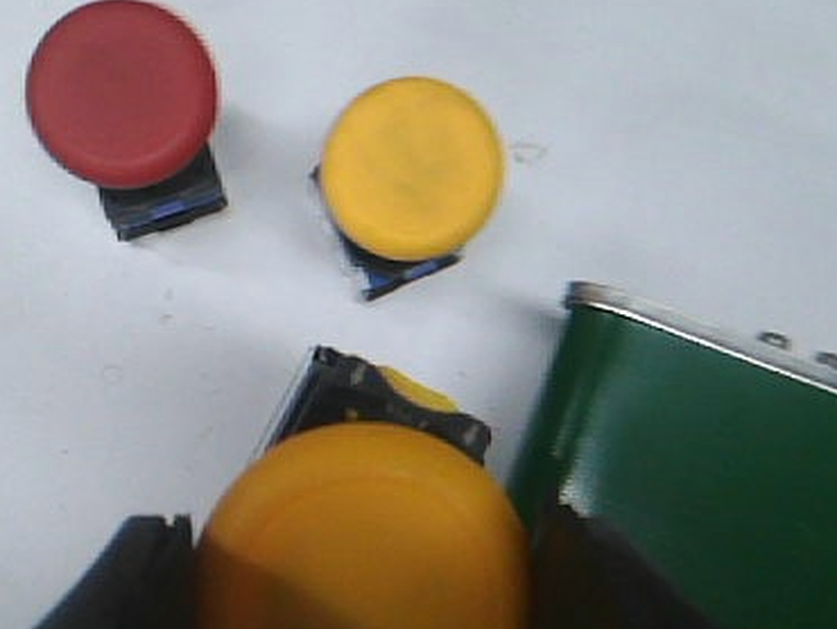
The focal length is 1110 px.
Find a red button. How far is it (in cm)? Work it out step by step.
Location: (123, 75)
Edges: (28, 92), (216, 92)
Apparent span = 216 - 28 = 188 px
Actual span ≈ 3.6 cm
Distance = focal length · actual span / apparent span = 1110 · 3.6 / 188 = 21.3 cm
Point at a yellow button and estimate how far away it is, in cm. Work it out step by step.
Location: (365, 555)
Edges: (200, 597), (525, 597)
Apparent span = 525 - 200 = 325 px
Actual span ≈ 3.6 cm
Distance = focal length · actual span / apparent span = 1110 · 3.6 / 325 = 12.3 cm
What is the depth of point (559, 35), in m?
0.303
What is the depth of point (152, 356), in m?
0.290
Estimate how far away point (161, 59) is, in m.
0.220
